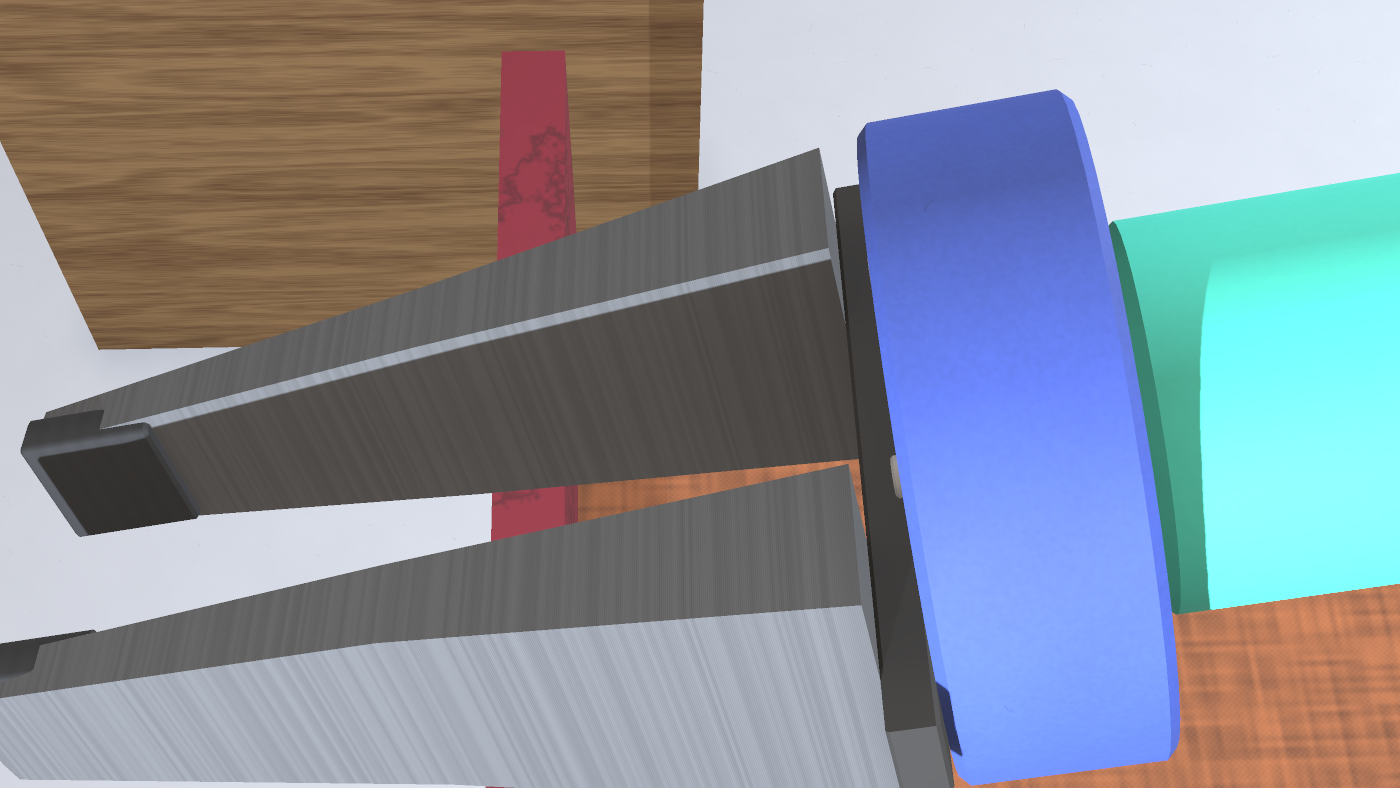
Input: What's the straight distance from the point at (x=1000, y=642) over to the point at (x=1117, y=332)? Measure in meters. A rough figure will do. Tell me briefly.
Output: approx 0.04 metres
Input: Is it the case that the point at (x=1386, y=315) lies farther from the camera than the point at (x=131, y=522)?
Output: No
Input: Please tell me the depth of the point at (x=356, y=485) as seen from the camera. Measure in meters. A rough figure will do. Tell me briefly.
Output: Somewhere near 0.27 metres.
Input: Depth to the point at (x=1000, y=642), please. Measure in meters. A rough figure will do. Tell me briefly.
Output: It's 0.21 metres away.
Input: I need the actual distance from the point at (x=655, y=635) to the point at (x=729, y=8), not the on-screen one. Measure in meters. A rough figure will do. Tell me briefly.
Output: It's about 1.70 metres.
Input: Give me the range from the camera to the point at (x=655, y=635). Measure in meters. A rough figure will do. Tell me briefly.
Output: It's 0.21 metres away.
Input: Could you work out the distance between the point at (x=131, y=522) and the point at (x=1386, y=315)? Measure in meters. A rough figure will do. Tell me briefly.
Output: About 0.17 metres apart.
